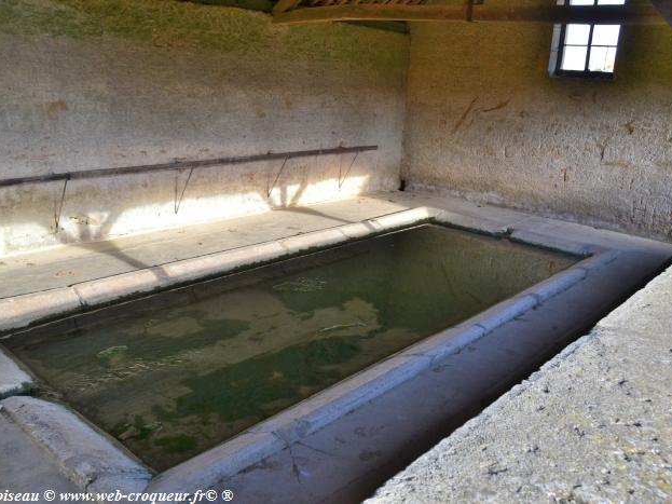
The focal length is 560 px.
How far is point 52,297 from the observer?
4057 millimetres

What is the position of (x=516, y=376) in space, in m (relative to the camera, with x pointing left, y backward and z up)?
(-1.06, -3.27, -0.73)

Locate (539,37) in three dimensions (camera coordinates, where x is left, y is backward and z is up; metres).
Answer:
(-2.60, -7.06, 2.74)

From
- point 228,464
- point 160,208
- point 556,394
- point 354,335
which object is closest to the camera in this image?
point 556,394

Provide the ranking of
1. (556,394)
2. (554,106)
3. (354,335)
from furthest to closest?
(554,106) → (354,335) → (556,394)

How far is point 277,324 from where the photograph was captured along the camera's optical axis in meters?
4.18

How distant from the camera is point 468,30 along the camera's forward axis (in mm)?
7640

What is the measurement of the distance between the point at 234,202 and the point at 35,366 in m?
3.58

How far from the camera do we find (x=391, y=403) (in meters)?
2.93

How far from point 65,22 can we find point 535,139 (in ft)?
18.5

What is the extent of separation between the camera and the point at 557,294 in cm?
462

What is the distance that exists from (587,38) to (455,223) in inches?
110

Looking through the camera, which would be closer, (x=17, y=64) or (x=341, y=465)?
(x=341, y=465)

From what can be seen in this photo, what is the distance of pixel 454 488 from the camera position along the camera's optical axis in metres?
1.50

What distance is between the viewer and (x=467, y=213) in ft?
24.3

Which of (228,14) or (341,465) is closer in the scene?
(341,465)

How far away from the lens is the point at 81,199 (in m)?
5.39

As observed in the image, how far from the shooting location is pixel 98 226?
219 inches

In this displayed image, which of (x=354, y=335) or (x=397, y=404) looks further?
(x=354, y=335)

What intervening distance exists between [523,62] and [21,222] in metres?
6.16

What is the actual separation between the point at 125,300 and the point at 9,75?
85.7 inches

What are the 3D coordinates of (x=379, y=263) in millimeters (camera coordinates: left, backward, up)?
(-441, -5669, -121)

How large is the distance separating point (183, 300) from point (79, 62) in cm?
246
